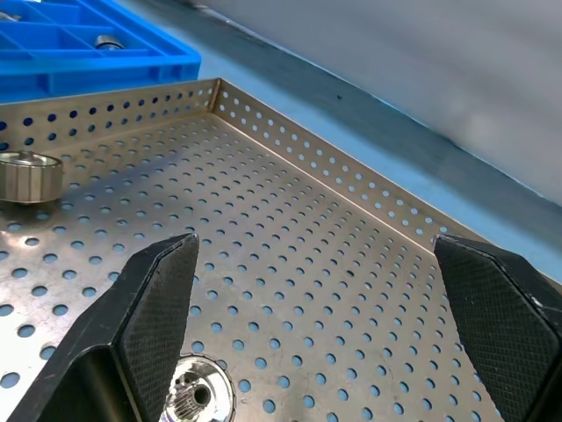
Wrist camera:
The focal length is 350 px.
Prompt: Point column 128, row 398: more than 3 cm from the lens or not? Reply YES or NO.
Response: YES

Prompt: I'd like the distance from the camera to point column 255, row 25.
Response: 68.6 cm

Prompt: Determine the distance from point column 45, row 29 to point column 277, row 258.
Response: 29.1 cm

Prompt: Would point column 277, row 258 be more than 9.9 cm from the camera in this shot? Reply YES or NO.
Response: YES

